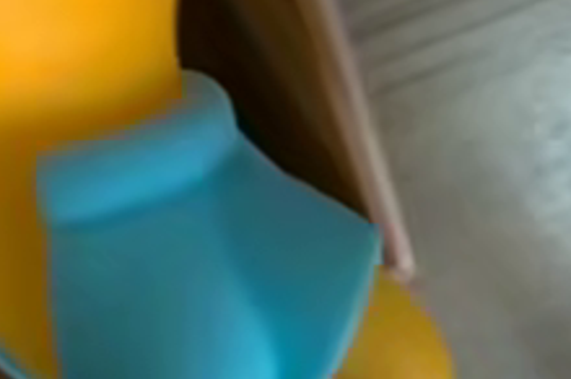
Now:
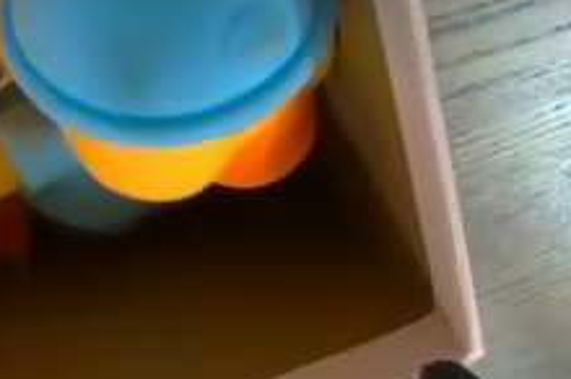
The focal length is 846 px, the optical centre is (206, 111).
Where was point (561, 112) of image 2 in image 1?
[510, 91]
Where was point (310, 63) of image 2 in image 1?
moved
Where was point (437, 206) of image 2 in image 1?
[356, 145]
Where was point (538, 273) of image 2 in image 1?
[505, 239]
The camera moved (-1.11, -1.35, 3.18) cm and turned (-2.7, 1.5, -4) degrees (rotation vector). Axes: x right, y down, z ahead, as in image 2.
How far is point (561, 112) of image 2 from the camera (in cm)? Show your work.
In image 1: (510, 91)
Lens distortion: small
Corrected for the turn = (510, 91) rotated by (2.7, -1.5, 4) degrees = (488, 72)
Disparity in x = 488 - 561 = -73 px
Pixels from centre = 488 - 206 = 282 px
Depth = (focal length * move right - pixels from centre * move ahead) / disparity = (846 * (-1.11) - 282 * 3.18) / (-73) = (-939.06 - 896.76) / (-73) = -1835.82 / (-73) = 25.1 cm
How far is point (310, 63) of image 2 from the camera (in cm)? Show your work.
In image 1: it moved, so can't triangulate
Estimated depth: about 12.5 cm
